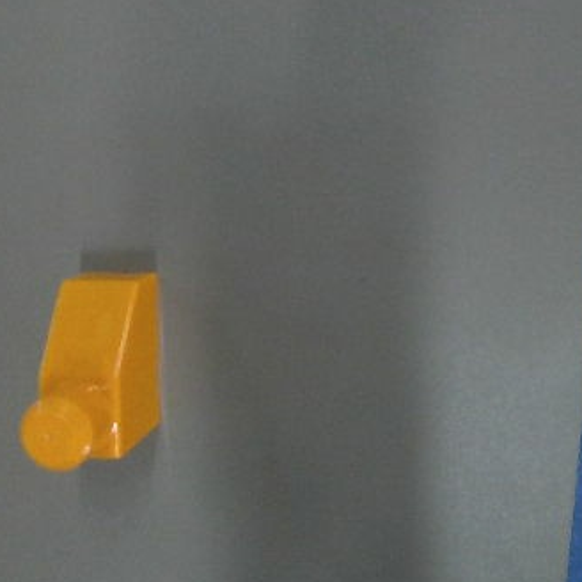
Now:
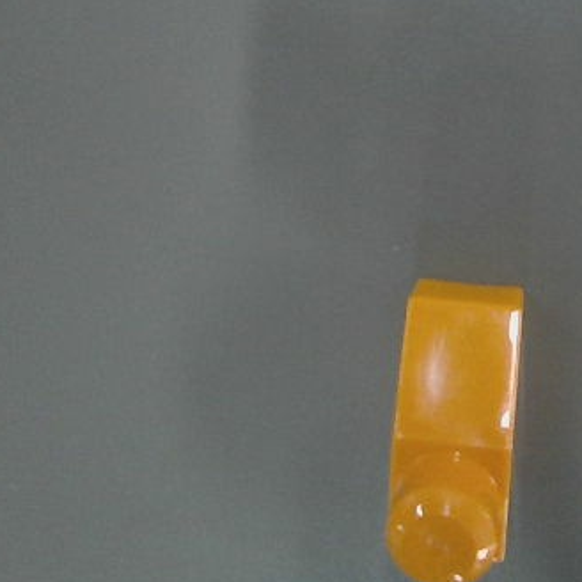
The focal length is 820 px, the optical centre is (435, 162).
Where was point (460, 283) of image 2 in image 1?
[113, 274]
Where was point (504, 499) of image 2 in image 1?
[115, 413]
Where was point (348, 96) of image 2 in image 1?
[25, 148]
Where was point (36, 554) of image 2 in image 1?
out of view
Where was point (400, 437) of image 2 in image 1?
[45, 374]
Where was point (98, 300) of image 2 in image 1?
out of view
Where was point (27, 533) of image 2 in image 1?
out of view
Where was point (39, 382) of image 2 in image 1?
out of view
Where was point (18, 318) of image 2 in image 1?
out of view
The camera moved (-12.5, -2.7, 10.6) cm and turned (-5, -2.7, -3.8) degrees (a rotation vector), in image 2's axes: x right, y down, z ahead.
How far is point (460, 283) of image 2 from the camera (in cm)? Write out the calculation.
Match in image 1: (113, 274)
Lens distortion: small
Corrected for the turn = (113, 274) rotated by (5, 2.7, 3.8) degrees = (155, 181)
Disparity in x = 155 − 460 = -305 px
Pixels from centre = 155 − 435 = -280 px
Depth = (focal length × move right − pixels from centre × move ahead) / disparity = (820 × (-12.5) − (-280) × 10.6) / (-305) = (-10250 − (-2968)) / (-305) = -7282 / (-305) = 23.9 cm
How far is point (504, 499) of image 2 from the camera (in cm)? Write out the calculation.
Match in image 1: (115, 413)
Lens distortion: small
Corrected for the turn = (115, 413) rotated by (5, 2.7, 3.8) degrees = (152, 314)
Disparity in x = 152 − 504 = -352 px
Pixels from centre = 152 − 435 = -283 px
Depth = (focal length × move right − pixels from centre × move ahead) / disparity = (820 × (-12.5) − (-283) × 10.6) / (-352) = (-10250 − (-2999.8)) / (-352) = -7250.2 / (-352) = 20.6 cm
